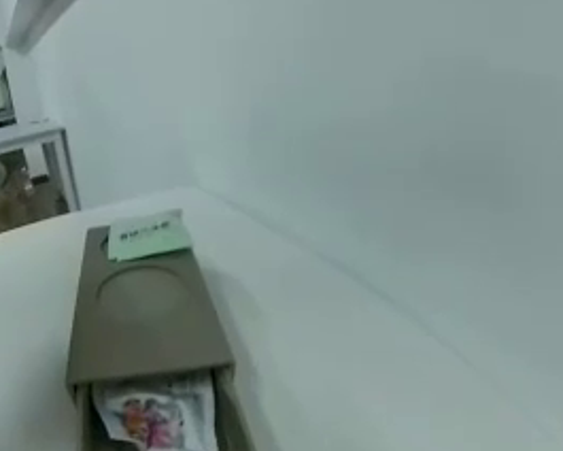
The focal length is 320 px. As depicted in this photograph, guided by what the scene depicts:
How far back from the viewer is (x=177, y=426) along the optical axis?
180mm

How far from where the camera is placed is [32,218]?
7.299 feet

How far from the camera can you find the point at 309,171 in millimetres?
486

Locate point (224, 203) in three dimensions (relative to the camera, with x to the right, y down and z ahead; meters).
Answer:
(-0.108, -0.046, 0.640)

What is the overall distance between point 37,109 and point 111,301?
3182 millimetres

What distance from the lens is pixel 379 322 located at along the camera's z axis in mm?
374

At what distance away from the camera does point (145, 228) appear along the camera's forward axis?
0.341 m

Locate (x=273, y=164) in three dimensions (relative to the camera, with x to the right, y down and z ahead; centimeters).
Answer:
(-1.2, -9.5, 53.8)

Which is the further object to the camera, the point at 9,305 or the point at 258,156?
the point at 258,156

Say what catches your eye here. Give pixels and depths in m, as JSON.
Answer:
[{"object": "tray", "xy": [143, 307], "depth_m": 0.235}, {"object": "printed packet", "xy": [158, 418], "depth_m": 0.183}]

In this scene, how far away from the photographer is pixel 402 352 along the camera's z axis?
334mm

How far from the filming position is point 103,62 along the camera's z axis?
39.33 inches

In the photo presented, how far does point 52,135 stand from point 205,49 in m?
1.660

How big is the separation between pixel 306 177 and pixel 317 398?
31.7cm

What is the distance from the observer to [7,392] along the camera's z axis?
190 mm

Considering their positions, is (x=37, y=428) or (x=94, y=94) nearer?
(x=37, y=428)

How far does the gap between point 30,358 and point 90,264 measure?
0.116m

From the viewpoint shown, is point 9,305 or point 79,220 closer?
point 9,305
